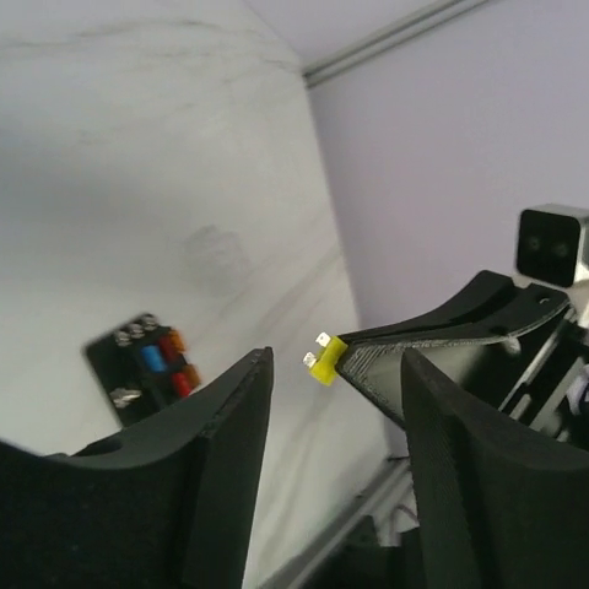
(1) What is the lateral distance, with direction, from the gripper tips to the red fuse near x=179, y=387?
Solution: Close to 11.2 cm to the left.
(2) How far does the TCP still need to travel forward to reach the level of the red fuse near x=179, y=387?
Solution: The red fuse near x=179, y=387: 9.8 cm.
